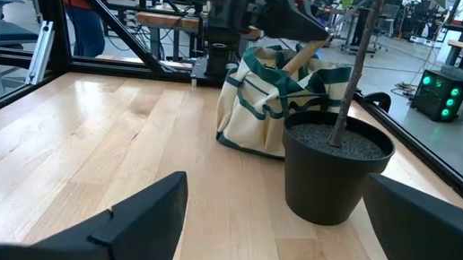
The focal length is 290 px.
How far must the end effector move forward until its tips are level with the black pot at column 326, row 177?
A) 15.8 cm
B) 26.9 cm
Answer: A)
You're trying to reach the black pot at column 326, row 177. Move left or right?
A) left
B) right
Answer: B)
how much further forward from fingertips to the bag at column 264, row 94
A) 27.6 cm
B) 9.0 cm
C) 15.8 cm
D) 5.2 cm
Answer: A)
